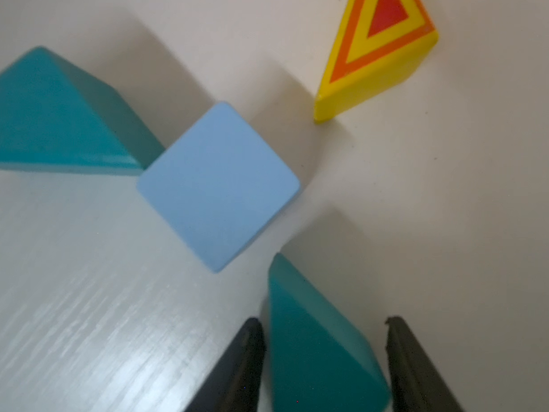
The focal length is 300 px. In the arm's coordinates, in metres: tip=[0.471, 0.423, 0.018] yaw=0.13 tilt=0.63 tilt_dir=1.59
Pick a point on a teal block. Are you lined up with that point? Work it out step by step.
Teal block: pixel (329, 386)
Spot straight below the gripper: (317, 339)
Error right in the image ≈ 0.002 m
Error up in the image ≈ -0.003 m
Image right, in the arm's axes = (cos(yaw), sin(yaw)) = (cos(0.13), sin(0.13)) = (0.992, 0.130)
Image up, in the arm's axes = (-sin(yaw), cos(yaw)) = (-0.130, 0.992)
Move = error right × image right + error up × image up = 0.002 × (0.992, 0.130) + (-0.003) × (-0.130, 0.992) = (0.002, -0.003) m
New position = tip + move = (0.471, 0.423) + (0.002, -0.003) = (0.473, 0.420) m
Length of the move = √(0.002² + (-0.003)²) = 0.004 m
Lined up (within 0.02 m)? 0.004 < 0.02, so yes
